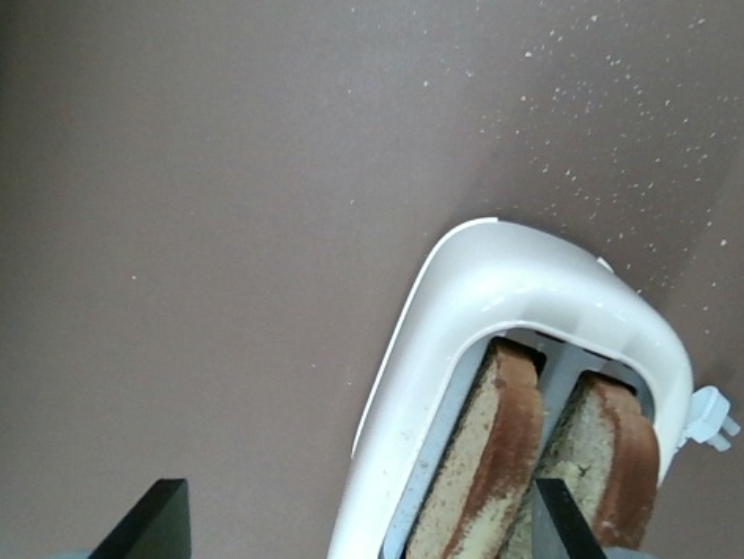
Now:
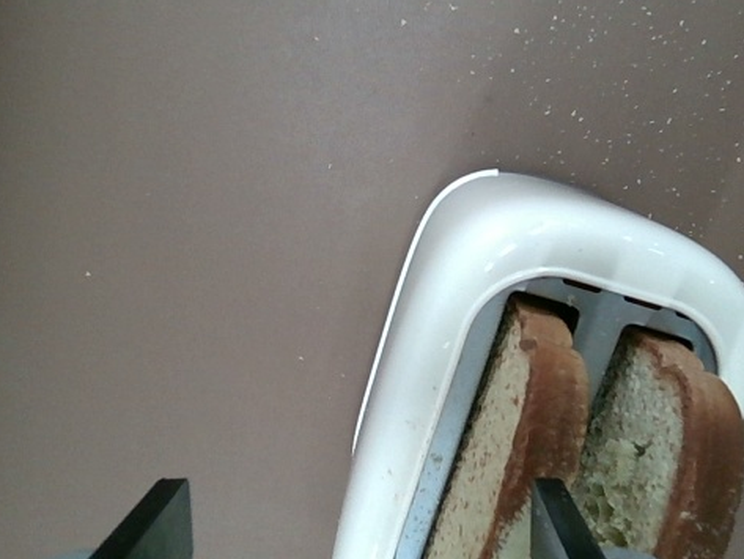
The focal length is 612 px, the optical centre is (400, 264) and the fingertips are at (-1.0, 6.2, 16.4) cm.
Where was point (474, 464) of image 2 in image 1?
[452, 472]
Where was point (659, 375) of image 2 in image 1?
[603, 414]
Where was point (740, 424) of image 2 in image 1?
[656, 458]
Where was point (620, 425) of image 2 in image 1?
[571, 451]
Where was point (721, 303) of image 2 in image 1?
[661, 359]
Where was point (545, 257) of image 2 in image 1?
[522, 312]
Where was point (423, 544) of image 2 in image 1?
[407, 533]
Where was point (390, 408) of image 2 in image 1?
[388, 421]
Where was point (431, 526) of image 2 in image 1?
[415, 519]
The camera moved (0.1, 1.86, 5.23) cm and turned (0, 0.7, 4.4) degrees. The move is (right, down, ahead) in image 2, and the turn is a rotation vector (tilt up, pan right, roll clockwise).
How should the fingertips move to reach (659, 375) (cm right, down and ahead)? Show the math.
In image 1: (603, 414)
Lens distortion: small
With the camera's turn undone = (603, 414) rotated by (0, -0.7, -4.4) degrees = (606, 398)
Parallax in x = 606 - 659 = -53 px
Pixels from centre = 606 - 400 = 206 px
Depth = (focal length · move right - pixels from centre · move ahead) / parallax = (612 · 0.1 - 206 · 5.23) / (-53) = (61.2 - 1077.38) / (-53) = -1016.18 / (-53) = 19.2 cm
Right of the camera = (x - centre x) · depth / focal length = (659 - 400) · 19.2 / 612 = 8.1 cm
Down from the camera = (y - centre y) · depth / focal length = (375 - 264) · 19.2 / 612 = 3.5 cm
From the fingertips = (right, down, depth) - fingertips = (8.1, 3.5, 19.2) - (-1.0, 6.2, 16.4) = (9.1, -2.7, 2.8) cm
Would the fingertips close on that exact spot? no
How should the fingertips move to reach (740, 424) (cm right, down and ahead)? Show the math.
In image 1: (656, 458)
Lens distortion: small
With the camera's turn undone = (656, 458) rotated by (0, -0.7, -4.4) degrees = (661, 437)
Parallax in x = 661 - 740 = -79 px
Pixels from centre = 661 - 400 = 261 px
Depth = (focal length · move right - pixels from centre · move ahead) / parallax = (612 · 0.1 - 261 · 5.23) / (-79) = (61.2 - 1365.03) / (-79) = -1303.83 / (-79) = 16.5 cm
Right of the camera = (x - centre x) · depth / focal length = (740 - 400) · 16.5 / 612 = 9.2 cm
Down from the camera = (y - centre y) · depth / focal length = (424 - 264) · 16.5 / 612 = 4.3 cm
From the fingertips = (right, down, depth) - fingertips = (9.2, 4.3, 16.5) - (-1.0, 6.2, 16.4) = (10.2, -1.9, 0.1) cm
Would the fingertips close on that exact spot? no
